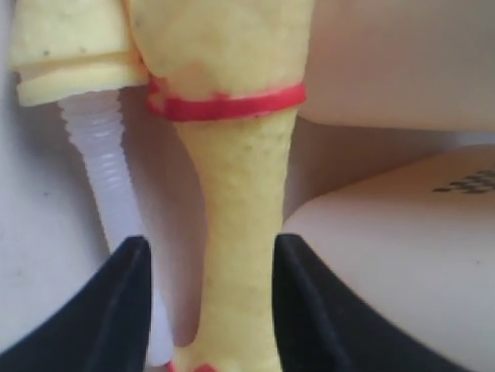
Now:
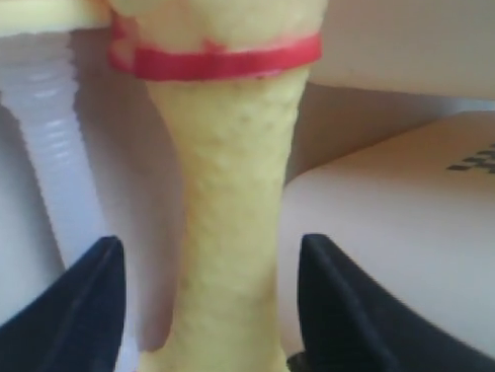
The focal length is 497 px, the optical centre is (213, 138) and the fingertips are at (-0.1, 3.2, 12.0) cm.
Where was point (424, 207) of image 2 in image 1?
[407, 220]
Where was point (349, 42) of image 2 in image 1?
[339, 88]
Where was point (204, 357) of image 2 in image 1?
[227, 343]
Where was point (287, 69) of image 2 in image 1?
[277, 110]
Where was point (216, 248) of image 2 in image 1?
[231, 250]
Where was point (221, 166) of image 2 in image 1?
[232, 184]
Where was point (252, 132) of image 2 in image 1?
[254, 157]
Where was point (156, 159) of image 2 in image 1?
[186, 188]
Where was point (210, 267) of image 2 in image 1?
[227, 266]
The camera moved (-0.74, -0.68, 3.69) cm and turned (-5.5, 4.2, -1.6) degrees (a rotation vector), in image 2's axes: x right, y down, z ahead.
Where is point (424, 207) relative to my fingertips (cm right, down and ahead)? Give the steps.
In image 1: (407, 220)
Lens distortion: small
With the camera's turn undone = (407, 220) rotated by (5.5, -4.2, 1.6) degrees = (363, 175)
Disparity in x = 363 - 424 = -61 px
Pixels from centre = 363 - 213 = 150 px
Depth = (focal length · move right - pixels from centre · move ahead) / disparity = (497 · (-0.74) - 150 · 3.69) / (-61) = (-367.78 - 553.5) / (-61) = -921.28 / (-61) = 15.1 cm
Right of the camera = (x - centre x) · depth / focal length = (424 - 213) · 15.1 / 497 = 6.4 cm
Down from the camera = (y - centre y) · depth / focal length = (207 - 138) · 15.1 / 497 = 2.1 cm
Offset = (right, down, depth) - fingertips = (6.4, 2.1, 15.1) - (-0.1, 3.2, 12.0) = (6.5, -1.1, 3.1) cm
If I closed now, would that point be between the fingertips? no
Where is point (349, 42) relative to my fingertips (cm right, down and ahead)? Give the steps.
In image 1: (339, 88)
Lens distortion: small
With the camera's turn undone = (339, 88) rotated by (5.5, -4.2, 1.6) degrees = (304, 43)
Disparity in x = 304 - 349 = -45 px
Pixels from centre = 304 - 213 = 91 px
Depth = (focal length · move right - pixels from centre · move ahead) / disparity = (497 · (-0.74) - 91 · 3.69) / (-45) = (-367.78 - 335.79) / (-45) = -703.57 / (-45) = 15.6 cm
Right of the camera = (x - centre x) · depth / focal length = (349 - 213) · 15.6 / 497 = 4.3 cm
Down from the camera = (y - centre y) · depth / focal length = (42 - 138) · 15.6 / 497 = -3.0 cm
Offset = (right, down, depth) - fingertips = (4.3, -3.0, 15.6) - (-0.1, 3.2, 12.0) = (4.4, -6.2, 3.6) cm
If I closed now, would that point be between the fingertips? no
